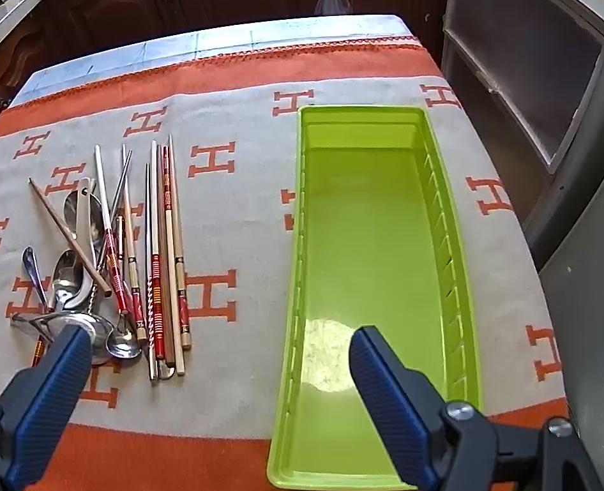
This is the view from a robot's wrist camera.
<question>Guess how far the point at [342, 272] is from the lens. (Unit: cm)</question>
<answer>29.5 centimetres.</answer>
<question>closer to camera: the point at [470, 415] or the point at [175, 353]?</question>
<answer>The point at [470, 415].</answer>
<question>Which of the point at [248, 327] or the point at [338, 101] is the shorter distance from the camera?</question>
<answer>The point at [248, 327].</answer>
<question>Give me the depth of the point at [474, 241]. (Unit: cm)</question>
<answer>30.7 centimetres.</answer>
<question>How far is the point at [392, 236] from me, looking through this camera, in cm?</question>
<answer>31.2 centimetres.</answer>
<question>Estimate how far the point at [470, 415] lies from the point at [338, 101] in the physical scene. (Unit: cm)</question>
<answer>38.8 centimetres.</answer>
